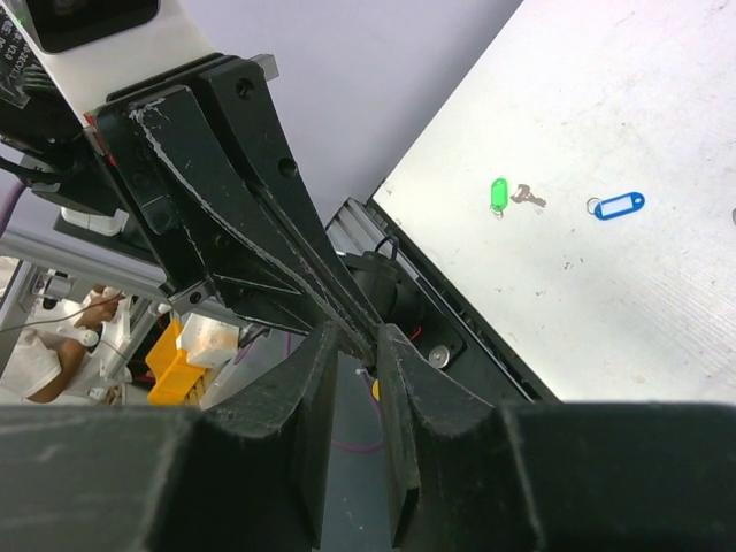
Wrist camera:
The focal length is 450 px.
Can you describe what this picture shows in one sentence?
A black robot gripper is seen up close beside a white tabletop with a few small items on it, and part of a person and some equipment are visible in the background.
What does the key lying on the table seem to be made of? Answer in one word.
Metal
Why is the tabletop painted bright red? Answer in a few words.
It isn't red; it's white.
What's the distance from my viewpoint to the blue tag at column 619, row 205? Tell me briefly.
The blue tag at column 619, row 205 sits about 47.7 centimeters away.
